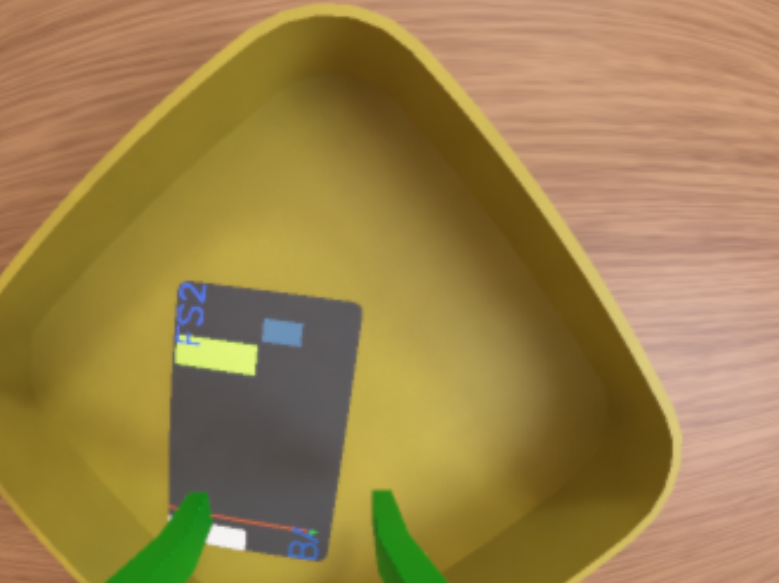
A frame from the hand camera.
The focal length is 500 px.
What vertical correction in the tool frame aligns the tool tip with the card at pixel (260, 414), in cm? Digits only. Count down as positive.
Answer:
-2.0
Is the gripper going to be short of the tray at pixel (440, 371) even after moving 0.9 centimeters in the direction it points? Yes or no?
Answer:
yes
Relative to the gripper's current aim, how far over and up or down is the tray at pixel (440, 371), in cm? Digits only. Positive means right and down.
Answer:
4.3, -3.3
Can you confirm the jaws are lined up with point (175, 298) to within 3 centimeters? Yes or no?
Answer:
no
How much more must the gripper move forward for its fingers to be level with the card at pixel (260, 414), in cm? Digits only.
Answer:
2.1
